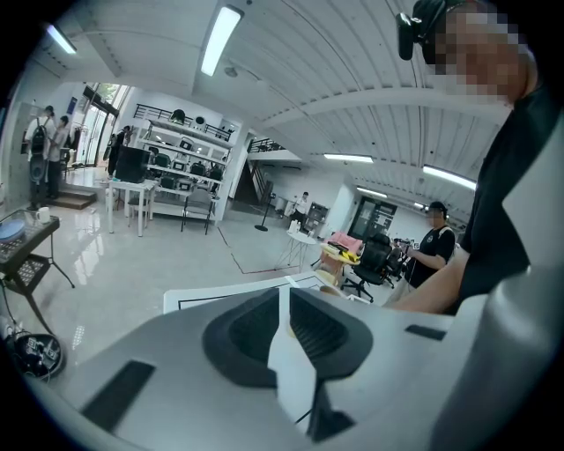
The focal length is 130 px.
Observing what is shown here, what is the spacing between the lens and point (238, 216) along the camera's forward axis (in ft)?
12.767

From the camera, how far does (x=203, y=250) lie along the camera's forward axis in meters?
1.921

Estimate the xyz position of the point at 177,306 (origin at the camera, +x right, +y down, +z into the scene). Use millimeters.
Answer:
(-321, 249, 307)

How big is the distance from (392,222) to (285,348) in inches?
236.01

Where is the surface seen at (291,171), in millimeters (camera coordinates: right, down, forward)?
(368, -2293, 5444)

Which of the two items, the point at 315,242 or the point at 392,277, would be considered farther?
the point at 392,277

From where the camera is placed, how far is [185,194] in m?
2.309

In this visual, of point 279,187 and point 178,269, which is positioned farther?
point 279,187

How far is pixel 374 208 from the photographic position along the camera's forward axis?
4621 millimetres

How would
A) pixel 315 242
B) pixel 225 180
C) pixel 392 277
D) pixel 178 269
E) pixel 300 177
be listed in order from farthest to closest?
pixel 300 177 > pixel 392 277 > pixel 225 180 > pixel 315 242 > pixel 178 269

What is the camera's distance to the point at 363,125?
185.1 centimetres

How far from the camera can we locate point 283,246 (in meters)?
3.237

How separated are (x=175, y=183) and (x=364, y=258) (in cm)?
405.6

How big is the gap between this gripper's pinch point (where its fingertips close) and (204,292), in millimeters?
450

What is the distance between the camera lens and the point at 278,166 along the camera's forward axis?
18.855 ft

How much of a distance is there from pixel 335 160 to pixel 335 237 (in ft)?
8.904

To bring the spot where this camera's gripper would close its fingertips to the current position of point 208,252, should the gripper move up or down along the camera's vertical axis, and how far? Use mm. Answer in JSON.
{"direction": "down", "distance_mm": 384}

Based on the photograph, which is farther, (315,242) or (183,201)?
(183,201)

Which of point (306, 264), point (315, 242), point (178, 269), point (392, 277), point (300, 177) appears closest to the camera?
point (178, 269)

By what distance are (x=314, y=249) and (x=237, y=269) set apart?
7.946 ft

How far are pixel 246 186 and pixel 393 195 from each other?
5984 mm

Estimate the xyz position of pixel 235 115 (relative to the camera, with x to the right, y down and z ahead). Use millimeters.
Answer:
(-1142, -2666, 2611)

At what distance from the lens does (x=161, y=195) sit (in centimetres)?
272.0

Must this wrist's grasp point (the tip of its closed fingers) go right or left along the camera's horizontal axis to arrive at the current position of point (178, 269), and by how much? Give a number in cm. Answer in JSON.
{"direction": "left", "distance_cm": 129.3}

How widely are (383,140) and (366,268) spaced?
2.501m

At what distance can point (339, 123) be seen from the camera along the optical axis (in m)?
2.120

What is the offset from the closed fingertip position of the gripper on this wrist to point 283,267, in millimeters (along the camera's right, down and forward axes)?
(4, 708, 2207)
